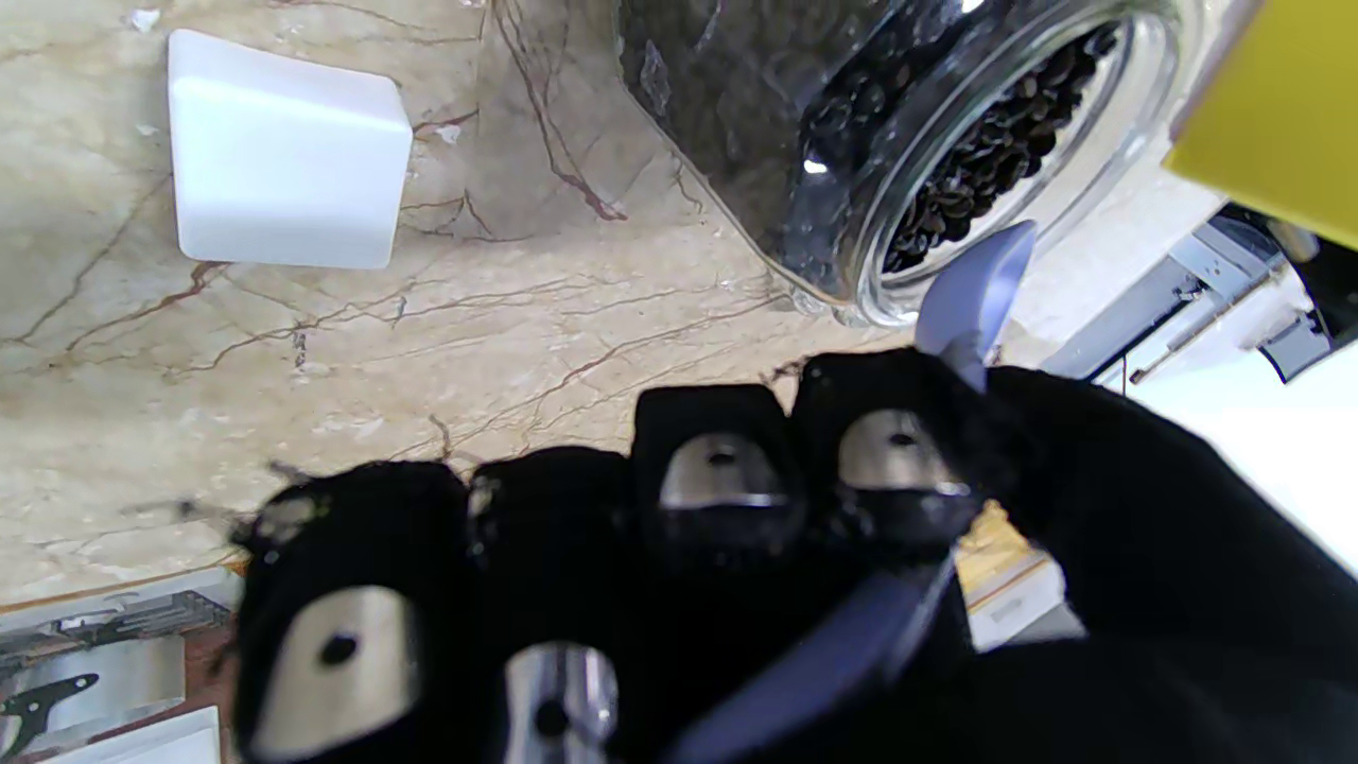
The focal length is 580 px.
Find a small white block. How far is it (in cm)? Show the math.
Location: (290, 128)
Opposite edges: (281, 263), (292, 60)
Span in the image = √((292 − 281)² + (263 − 60)²) = 203 px
Actual span ≈ 6.1 cm
Distance = focal length × actual span / span in the image = 580 × 6.1 / 203 = 17.4 cm
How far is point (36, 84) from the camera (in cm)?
14.9
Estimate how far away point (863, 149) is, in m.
0.129
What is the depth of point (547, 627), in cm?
7.0
